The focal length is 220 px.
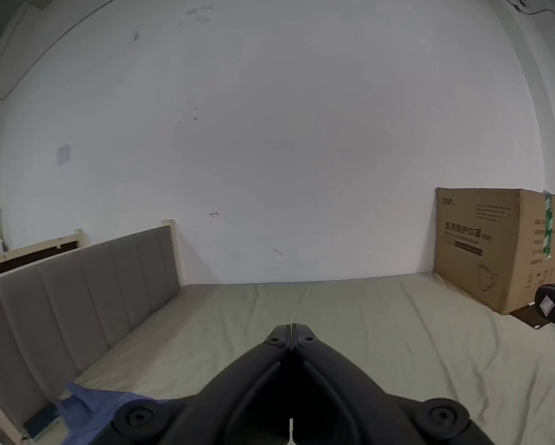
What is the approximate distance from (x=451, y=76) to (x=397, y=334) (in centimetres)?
155.0

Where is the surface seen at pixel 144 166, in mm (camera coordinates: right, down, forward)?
(-799, -347, 1162)

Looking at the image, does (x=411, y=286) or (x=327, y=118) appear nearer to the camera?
(x=411, y=286)

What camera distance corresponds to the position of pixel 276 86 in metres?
1.056

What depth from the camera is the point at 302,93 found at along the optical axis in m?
1.051

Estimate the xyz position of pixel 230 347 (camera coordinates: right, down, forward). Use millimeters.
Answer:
(-152, 388, 610)

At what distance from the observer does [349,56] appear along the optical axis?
995 mm

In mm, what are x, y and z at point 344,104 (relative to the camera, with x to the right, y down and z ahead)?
(350, -631, 1042)

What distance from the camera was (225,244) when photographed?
3.865 feet

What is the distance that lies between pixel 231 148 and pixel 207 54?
2.137 ft

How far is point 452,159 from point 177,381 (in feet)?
5.348

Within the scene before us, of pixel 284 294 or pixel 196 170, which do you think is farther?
pixel 196 170

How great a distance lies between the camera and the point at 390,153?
3.459 ft

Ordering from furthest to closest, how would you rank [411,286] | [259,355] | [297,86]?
1. [297,86]
2. [411,286]
3. [259,355]

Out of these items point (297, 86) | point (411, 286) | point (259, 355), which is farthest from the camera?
point (297, 86)

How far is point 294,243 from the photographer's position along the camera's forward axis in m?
1.148

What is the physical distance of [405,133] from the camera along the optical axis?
1.031m

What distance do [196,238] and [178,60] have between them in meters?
1.127

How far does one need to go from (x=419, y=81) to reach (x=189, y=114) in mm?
1356

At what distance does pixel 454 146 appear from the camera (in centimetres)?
99.9

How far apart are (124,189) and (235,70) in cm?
97.2

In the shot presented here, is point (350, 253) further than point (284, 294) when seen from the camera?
Yes

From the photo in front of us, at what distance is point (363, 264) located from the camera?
1.130 meters
